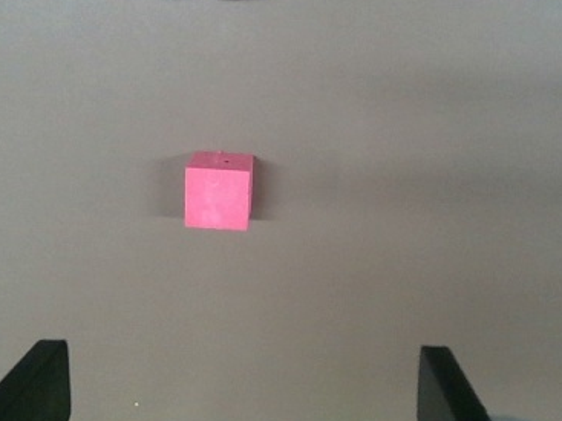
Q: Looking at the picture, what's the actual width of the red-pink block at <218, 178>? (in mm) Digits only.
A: 61
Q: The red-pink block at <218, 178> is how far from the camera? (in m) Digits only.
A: 0.551
